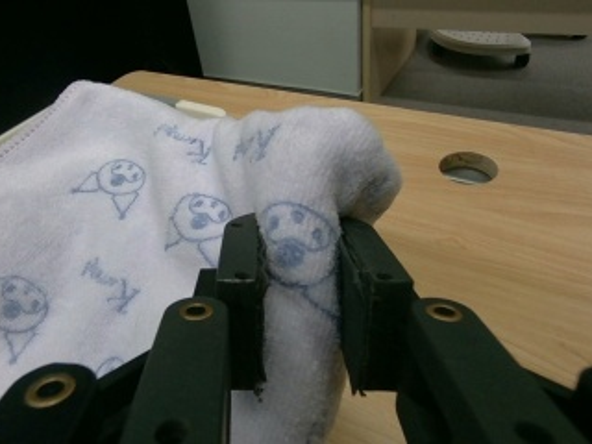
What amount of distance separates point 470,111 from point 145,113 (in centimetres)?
151.6

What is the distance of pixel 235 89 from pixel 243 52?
1109 mm

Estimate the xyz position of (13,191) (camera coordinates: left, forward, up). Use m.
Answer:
(0.102, 0.137, 0.011)

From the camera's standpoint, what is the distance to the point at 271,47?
150.3 centimetres

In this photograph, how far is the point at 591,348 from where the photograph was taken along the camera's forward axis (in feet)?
0.832

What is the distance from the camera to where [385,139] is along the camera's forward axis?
1.412ft

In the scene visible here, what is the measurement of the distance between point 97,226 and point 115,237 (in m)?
0.011

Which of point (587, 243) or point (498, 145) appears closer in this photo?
point (587, 243)

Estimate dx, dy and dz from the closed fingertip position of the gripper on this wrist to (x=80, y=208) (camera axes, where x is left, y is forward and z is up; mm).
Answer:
(75, 23, 11)

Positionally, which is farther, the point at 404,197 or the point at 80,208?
the point at 404,197

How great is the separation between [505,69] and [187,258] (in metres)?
1.865

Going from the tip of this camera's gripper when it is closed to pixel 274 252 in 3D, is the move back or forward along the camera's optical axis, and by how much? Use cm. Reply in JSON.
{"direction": "back", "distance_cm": 2.2}

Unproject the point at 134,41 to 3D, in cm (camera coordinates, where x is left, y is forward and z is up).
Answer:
(53.4, 127.9, 59.6)

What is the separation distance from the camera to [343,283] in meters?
0.091

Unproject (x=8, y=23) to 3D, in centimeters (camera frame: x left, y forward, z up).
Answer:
(71.0, 92.7, 49.3)

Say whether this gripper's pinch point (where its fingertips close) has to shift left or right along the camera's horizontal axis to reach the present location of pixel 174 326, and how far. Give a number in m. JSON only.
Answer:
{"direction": "left", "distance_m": 0.018}

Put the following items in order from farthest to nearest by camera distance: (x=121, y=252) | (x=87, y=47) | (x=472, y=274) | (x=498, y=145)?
(x=87, y=47), (x=498, y=145), (x=472, y=274), (x=121, y=252)

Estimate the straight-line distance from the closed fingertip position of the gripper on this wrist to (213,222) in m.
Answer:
0.024

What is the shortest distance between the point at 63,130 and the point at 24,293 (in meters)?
0.079

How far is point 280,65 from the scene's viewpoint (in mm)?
1546

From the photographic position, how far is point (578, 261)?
11.78 inches

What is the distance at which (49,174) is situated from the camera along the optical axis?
0.482 ft

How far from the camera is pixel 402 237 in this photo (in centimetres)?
33.1

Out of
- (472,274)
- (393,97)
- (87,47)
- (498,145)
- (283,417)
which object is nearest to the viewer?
(283,417)

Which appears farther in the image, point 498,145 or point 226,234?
point 498,145

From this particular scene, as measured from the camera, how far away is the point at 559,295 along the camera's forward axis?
0.281 metres

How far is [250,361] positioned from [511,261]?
0.921 feet
